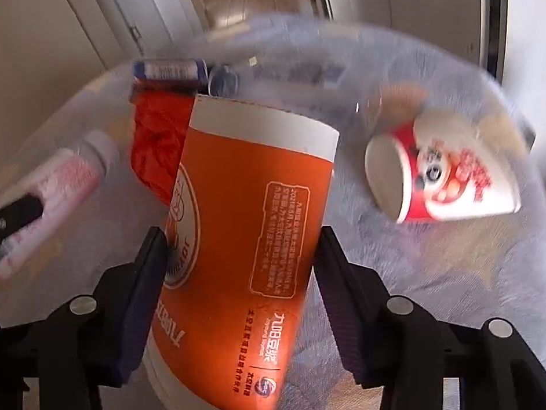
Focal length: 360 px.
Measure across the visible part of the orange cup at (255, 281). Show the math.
Actual span ~ 4.3 cm
Edge pixels: (169, 262), (305, 293)
Apparent span = sqrt((305 - 169)**2 + (293 - 262)**2) = 139 px
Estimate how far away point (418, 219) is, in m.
0.183
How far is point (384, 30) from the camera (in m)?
0.344
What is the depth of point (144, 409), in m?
0.162
